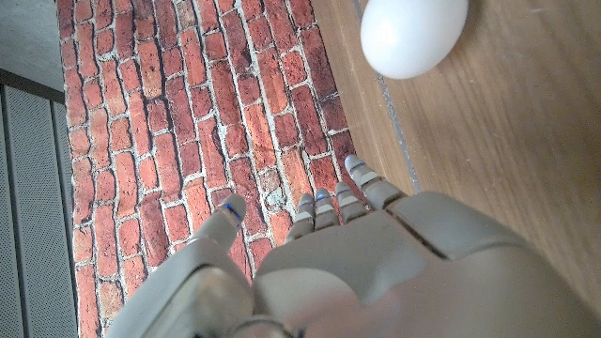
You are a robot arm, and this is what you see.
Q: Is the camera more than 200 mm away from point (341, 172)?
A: Yes
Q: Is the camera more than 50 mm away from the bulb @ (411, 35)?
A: Yes
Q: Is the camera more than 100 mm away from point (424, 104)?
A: Yes
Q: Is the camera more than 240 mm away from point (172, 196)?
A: Yes
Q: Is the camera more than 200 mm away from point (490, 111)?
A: No
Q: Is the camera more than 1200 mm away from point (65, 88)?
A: No
